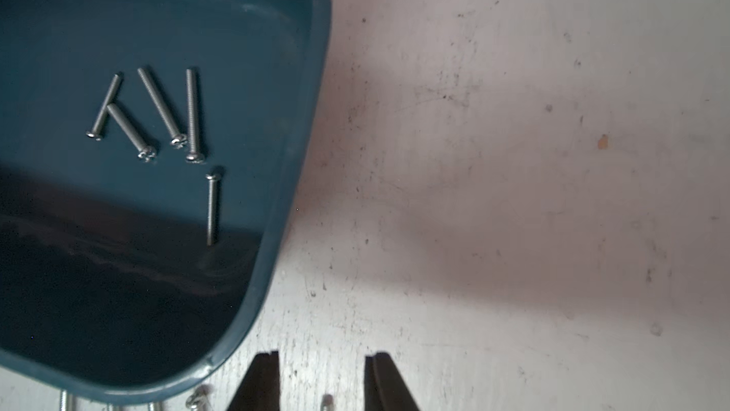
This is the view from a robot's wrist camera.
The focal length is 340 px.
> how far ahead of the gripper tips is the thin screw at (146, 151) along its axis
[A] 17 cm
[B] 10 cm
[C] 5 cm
[B] 10 cm
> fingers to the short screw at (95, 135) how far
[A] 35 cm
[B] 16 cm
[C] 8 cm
[B] 16 cm
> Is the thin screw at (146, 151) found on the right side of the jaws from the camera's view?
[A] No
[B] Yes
[A] No
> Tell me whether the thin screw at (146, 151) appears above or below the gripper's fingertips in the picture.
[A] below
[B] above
[B] above
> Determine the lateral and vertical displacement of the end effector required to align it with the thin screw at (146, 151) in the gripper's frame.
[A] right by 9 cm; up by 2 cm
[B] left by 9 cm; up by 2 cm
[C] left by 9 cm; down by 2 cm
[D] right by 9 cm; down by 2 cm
[B] left by 9 cm; up by 2 cm
